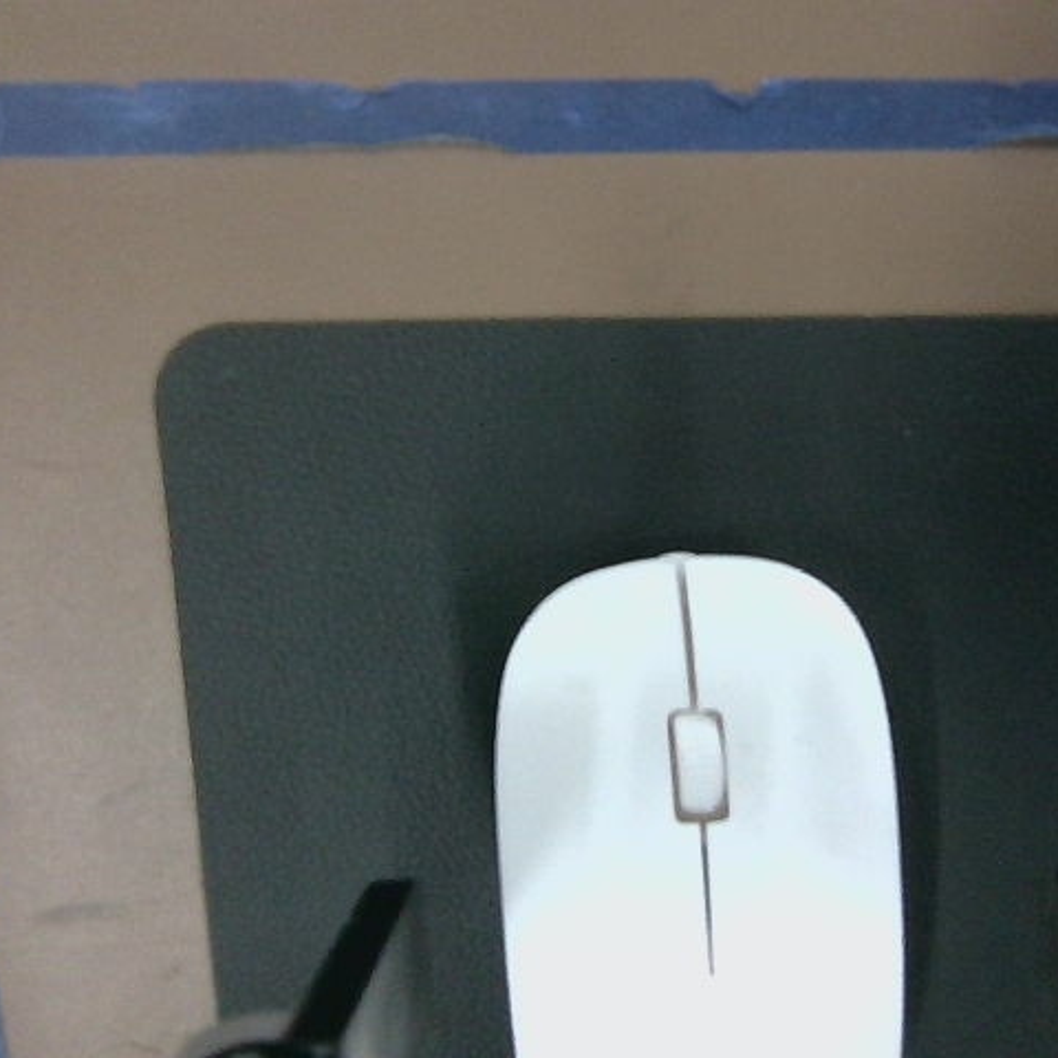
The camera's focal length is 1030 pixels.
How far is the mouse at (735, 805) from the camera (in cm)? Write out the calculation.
Physical size ≈ 6.0 cm
Opposite edges: (497, 805), (895, 805)
Size in the image = 895 - 497 = 398 px
Depth = focal length * physical size / size in the image = 1030 * 6.0 / 398 = 15.5 cm
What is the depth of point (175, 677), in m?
0.158
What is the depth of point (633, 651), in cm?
15.0
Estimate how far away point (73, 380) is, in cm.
14.9
